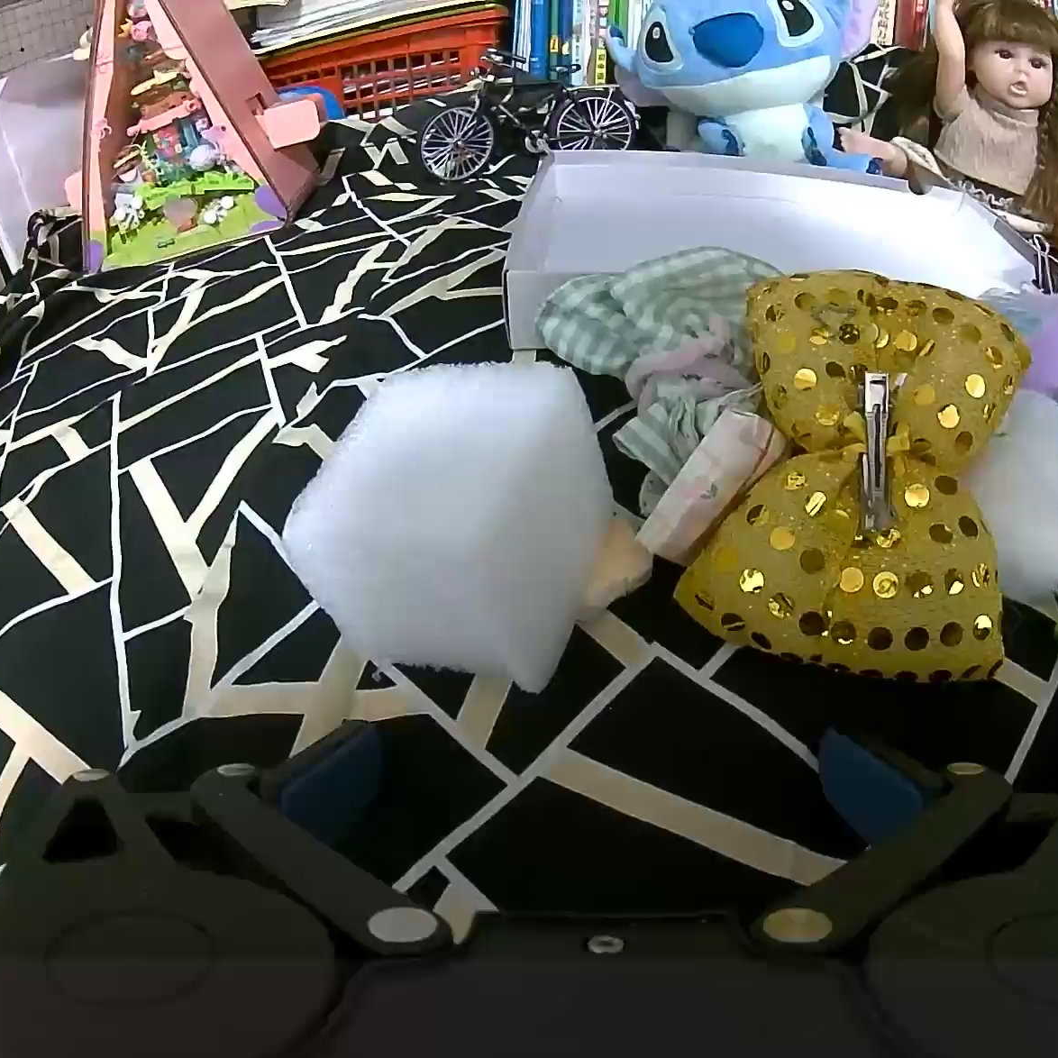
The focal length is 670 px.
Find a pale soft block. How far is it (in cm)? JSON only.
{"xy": [445, 534], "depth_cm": 12.9}
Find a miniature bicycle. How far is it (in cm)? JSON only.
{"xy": [541, 112], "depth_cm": 44.9}
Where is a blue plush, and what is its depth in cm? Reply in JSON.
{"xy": [741, 67], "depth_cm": 35.3}
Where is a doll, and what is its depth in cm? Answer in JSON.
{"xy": [1001, 104], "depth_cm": 37.0}
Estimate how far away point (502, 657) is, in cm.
15.0
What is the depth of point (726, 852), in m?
0.14
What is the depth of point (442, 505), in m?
0.13
